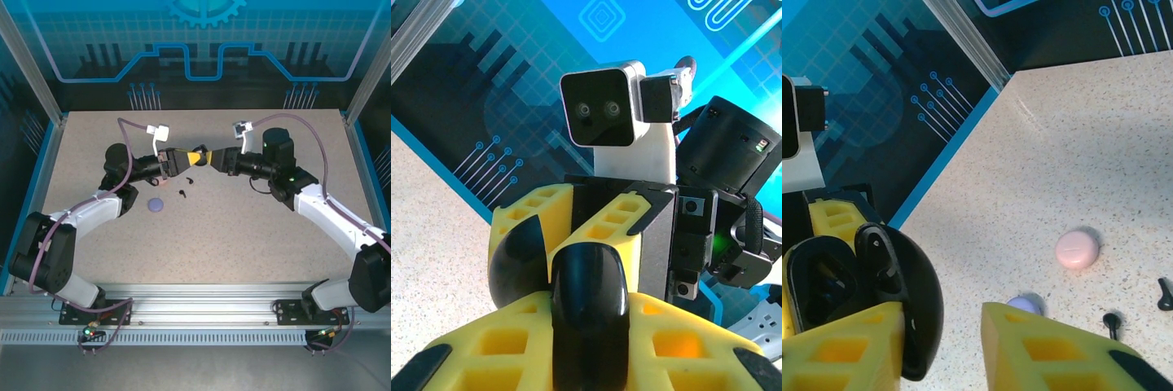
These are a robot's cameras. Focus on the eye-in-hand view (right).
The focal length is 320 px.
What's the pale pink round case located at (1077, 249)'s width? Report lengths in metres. 0.048 m.
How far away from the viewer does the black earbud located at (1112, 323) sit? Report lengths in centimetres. 31.1 cm.
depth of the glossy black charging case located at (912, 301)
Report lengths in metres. 0.087 m.
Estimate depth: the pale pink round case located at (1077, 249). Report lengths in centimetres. 36.9 cm.
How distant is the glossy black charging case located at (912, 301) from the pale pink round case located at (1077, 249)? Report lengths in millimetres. 330 mm.
